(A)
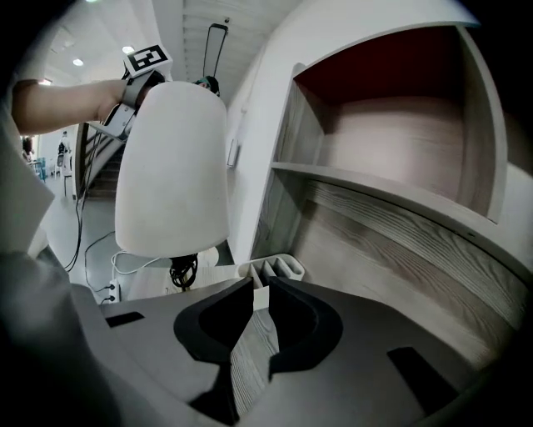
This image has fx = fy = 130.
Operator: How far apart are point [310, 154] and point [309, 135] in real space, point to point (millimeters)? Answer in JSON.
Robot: {"result_mm": 47}
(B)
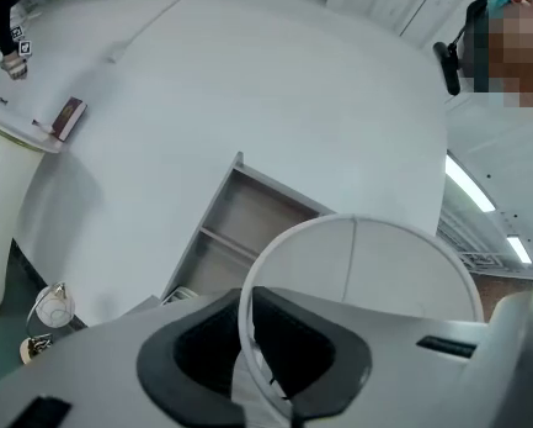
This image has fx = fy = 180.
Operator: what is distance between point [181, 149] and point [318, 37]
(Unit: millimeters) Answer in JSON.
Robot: {"result_mm": 1004}
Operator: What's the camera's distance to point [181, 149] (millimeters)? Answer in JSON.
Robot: {"result_mm": 671}
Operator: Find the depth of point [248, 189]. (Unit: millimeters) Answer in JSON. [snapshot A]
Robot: {"result_mm": 763}
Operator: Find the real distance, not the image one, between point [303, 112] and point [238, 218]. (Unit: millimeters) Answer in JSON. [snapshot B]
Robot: {"result_mm": 532}
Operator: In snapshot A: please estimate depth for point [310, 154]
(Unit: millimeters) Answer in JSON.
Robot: {"result_mm": 292}
